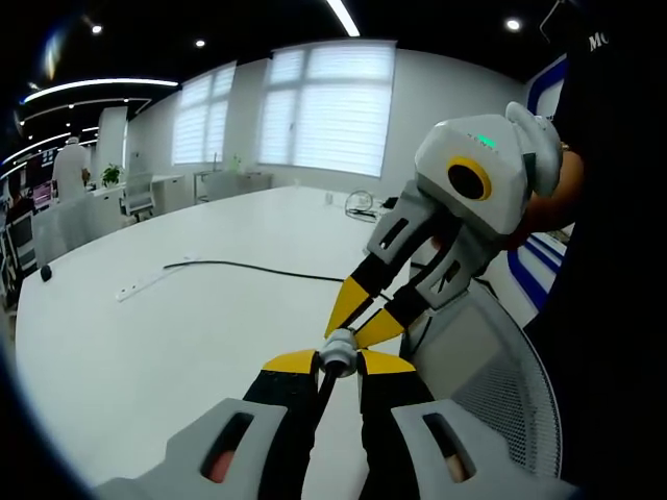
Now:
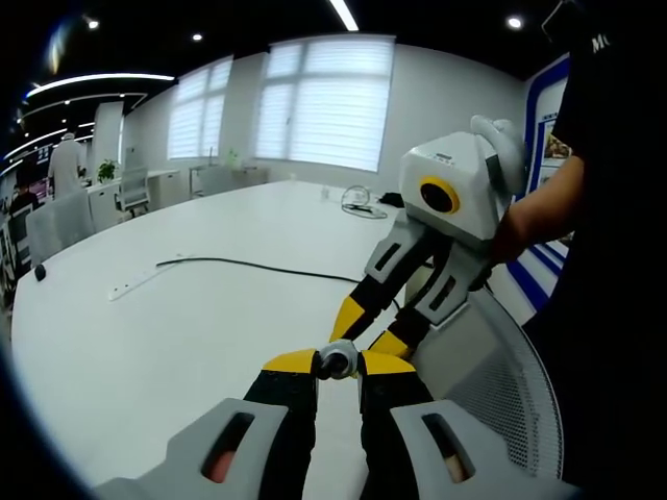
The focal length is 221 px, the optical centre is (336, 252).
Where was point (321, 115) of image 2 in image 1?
[324, 120]
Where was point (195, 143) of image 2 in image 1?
[199, 148]
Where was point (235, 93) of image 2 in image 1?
[238, 99]
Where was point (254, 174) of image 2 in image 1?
[258, 179]
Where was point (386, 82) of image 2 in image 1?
[388, 87]
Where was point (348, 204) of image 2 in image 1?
[352, 209]
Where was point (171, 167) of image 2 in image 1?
[175, 172]
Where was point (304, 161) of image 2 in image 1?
[308, 167]
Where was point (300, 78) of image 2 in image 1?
[303, 84]
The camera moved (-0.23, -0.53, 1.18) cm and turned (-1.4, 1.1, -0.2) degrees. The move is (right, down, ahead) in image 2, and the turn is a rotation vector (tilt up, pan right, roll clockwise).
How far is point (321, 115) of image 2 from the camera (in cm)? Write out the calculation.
Match in image 1: (324, 120)
Lens distortion: too large to triangulate
Estimated depth ≈ 226.8 cm
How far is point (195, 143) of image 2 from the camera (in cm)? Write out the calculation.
Match in image 1: (199, 148)
Lens distortion: too large to triangulate
Estimated depth ≈ 305.8 cm
